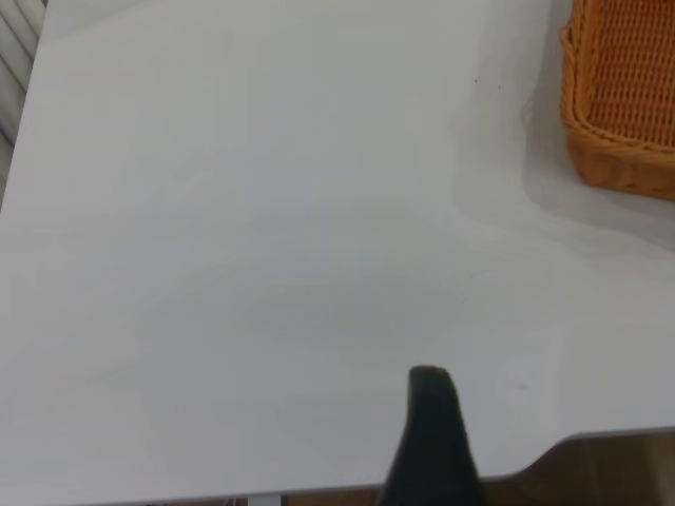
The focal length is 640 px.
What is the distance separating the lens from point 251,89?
2.031ft

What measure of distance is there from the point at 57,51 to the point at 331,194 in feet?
1.077

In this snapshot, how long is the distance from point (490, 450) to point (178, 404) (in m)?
0.228

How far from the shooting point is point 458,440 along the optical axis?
0.098 metres

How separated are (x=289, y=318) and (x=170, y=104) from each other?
251 millimetres

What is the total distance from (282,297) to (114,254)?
0.148 meters

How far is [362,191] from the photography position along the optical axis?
0.560m

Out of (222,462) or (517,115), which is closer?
(222,462)

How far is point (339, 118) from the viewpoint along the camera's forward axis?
598mm

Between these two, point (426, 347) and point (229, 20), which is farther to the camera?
point (229, 20)

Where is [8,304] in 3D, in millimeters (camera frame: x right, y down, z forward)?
(-270, 35, 525)

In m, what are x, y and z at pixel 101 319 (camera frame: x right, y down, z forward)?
(-0.192, 0.047, 0.515)

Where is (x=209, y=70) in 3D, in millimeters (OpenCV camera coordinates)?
(-132, -186, 632)

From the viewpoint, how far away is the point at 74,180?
0.578 metres

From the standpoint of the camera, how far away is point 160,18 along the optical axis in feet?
2.187

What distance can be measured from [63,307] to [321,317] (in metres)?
0.207

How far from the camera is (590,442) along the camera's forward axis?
50.2 cm

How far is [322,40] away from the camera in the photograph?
0.643 meters

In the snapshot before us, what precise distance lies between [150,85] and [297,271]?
25.2 centimetres

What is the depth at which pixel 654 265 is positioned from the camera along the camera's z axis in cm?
51.6
